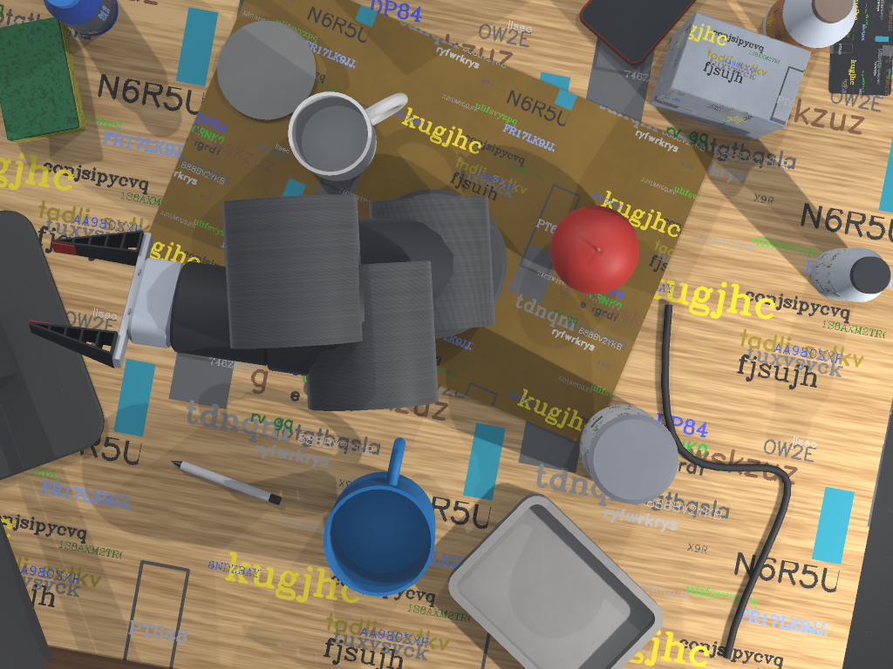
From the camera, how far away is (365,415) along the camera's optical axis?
1646 mm

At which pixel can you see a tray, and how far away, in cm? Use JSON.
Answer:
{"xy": [553, 593], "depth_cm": 164.9}

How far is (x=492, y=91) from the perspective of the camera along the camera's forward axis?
5.359 ft

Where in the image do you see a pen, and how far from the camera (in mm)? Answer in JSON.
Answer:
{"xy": [228, 482], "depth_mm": 1641}

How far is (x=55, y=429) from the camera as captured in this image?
1.637 metres

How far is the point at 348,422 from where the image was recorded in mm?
1646

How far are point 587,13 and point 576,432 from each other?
363mm

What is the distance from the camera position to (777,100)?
1.479 metres

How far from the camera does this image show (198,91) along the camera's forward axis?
1636mm

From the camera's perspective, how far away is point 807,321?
1642 mm

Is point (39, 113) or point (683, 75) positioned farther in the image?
point (39, 113)

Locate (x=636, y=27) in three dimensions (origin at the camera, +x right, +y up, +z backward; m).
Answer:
(0.164, 0.265, -1.625)

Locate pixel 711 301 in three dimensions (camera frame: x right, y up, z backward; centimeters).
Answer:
(23.1, 2.8, -164.2)

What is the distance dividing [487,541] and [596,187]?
0.321 meters

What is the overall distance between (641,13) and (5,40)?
54.3cm

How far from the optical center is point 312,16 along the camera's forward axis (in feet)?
5.351

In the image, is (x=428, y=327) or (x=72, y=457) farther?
(x=72, y=457)
